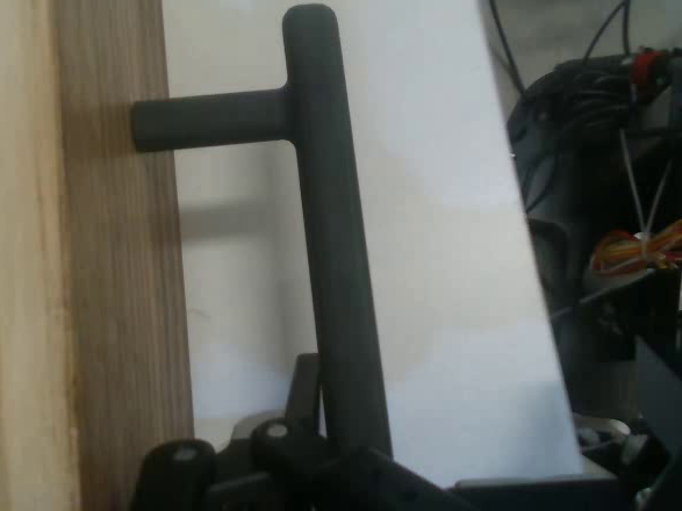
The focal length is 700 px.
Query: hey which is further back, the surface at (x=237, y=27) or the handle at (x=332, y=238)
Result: The surface at (x=237, y=27) sits farther back.
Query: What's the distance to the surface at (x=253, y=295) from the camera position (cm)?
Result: Roughly 24 cm.
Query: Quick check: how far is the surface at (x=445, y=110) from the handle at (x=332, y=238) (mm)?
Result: approx 121 mm
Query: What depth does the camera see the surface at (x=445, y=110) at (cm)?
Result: Estimated at 26 cm.
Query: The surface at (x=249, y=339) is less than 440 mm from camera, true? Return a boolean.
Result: True
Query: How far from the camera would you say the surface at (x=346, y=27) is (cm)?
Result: It's roughly 27 cm from the lens.
